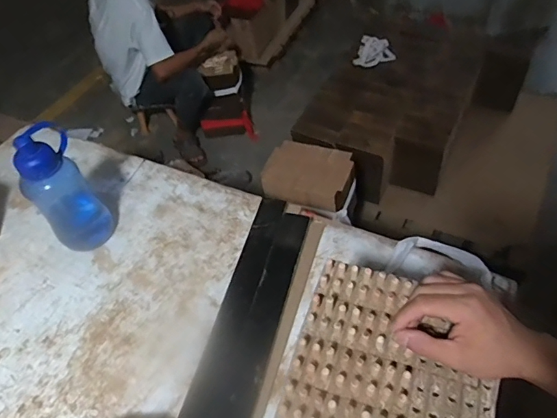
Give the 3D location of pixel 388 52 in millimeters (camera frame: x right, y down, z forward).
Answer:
(485, -691, 1943)

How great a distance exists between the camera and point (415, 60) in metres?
1.912

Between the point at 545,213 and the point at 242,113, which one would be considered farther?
the point at 242,113

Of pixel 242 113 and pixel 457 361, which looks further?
pixel 242 113

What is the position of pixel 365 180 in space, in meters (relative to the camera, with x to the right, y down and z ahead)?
(0.338, -0.109, 1.704)

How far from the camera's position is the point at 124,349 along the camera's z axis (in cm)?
77.3

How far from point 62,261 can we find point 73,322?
0.152m

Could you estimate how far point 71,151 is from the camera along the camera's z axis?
3.616ft

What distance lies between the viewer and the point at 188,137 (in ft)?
7.217

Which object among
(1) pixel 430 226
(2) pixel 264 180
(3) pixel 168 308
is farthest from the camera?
(1) pixel 430 226

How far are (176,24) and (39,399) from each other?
1973 millimetres

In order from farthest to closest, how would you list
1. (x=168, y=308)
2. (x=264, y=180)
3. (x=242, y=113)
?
(x=242, y=113)
(x=264, y=180)
(x=168, y=308)

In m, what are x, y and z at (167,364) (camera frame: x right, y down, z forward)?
(-0.190, 0.265, 0.750)

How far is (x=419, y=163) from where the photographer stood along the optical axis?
1.753 metres

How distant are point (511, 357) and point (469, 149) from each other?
1.639m

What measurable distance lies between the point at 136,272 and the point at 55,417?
0.889ft

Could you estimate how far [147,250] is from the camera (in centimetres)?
88.1

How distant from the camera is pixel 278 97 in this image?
2.551 metres

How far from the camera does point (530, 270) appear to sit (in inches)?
56.82

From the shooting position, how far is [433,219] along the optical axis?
176.7 centimetres

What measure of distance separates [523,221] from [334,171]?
3.098 ft

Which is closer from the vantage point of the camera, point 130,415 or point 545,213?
point 130,415

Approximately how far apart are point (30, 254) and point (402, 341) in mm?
809
